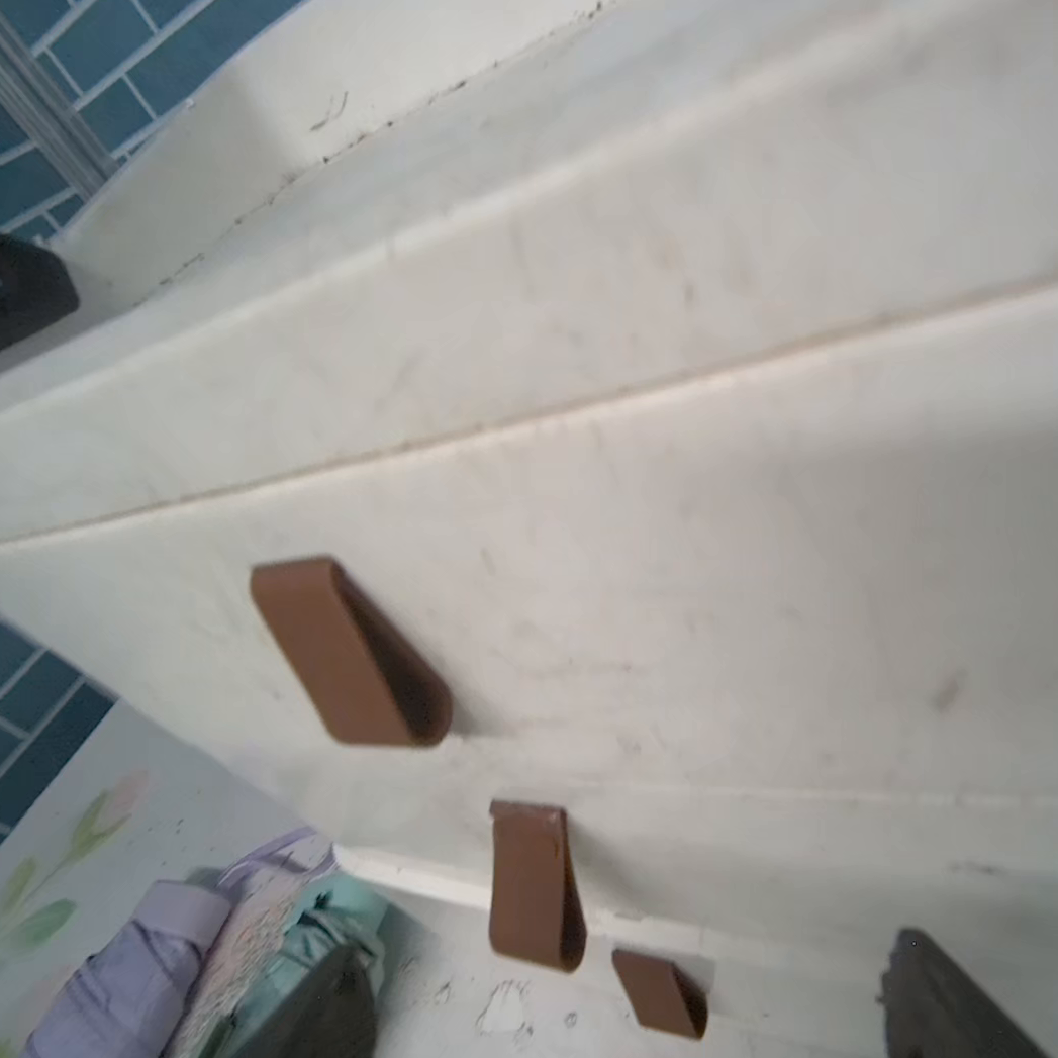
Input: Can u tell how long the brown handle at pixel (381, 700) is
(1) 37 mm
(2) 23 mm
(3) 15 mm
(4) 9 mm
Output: (1)
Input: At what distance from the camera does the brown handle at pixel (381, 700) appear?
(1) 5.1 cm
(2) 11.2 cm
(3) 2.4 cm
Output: (2)
